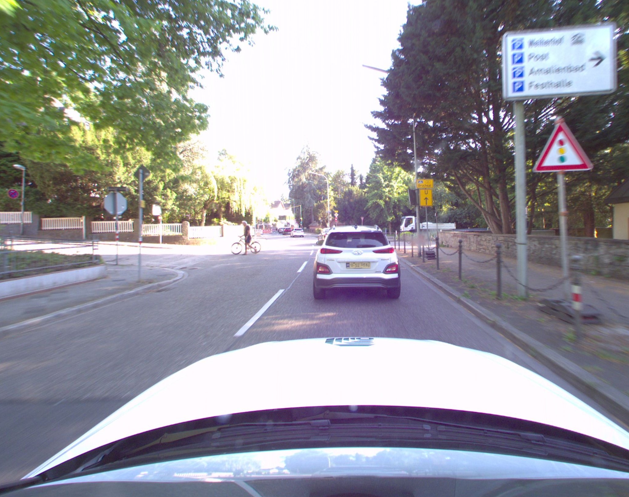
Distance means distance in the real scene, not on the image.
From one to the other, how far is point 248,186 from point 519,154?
2127 centimetres

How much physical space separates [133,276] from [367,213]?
43195 millimetres

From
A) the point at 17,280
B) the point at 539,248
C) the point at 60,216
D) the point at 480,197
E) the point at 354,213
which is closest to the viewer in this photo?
the point at 17,280

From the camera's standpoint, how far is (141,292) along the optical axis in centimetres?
820

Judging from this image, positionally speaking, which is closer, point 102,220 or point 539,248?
point 539,248

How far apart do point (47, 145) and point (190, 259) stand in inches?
262

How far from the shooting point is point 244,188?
2689cm

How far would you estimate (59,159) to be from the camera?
1115 centimetres

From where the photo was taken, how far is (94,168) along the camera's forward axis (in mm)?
10908

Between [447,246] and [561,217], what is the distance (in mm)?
9755

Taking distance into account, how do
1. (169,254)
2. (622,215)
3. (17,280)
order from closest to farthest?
(17,280)
(622,215)
(169,254)

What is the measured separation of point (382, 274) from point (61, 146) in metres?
10.7

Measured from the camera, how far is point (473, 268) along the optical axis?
877 cm

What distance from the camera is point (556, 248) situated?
26.5 feet

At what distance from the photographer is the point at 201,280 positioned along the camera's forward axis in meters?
9.72

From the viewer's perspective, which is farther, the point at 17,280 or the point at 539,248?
the point at 539,248

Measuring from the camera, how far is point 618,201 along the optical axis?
9.87 m

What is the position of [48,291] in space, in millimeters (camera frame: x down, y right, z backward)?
(979, -6317, -7982)

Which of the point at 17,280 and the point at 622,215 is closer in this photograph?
the point at 17,280

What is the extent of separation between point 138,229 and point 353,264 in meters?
21.7

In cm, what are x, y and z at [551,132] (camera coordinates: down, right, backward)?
(-173, 361, -403)

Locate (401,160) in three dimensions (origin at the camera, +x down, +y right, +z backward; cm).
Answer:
(-471, 482, -1540)

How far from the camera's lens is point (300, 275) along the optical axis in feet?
31.0
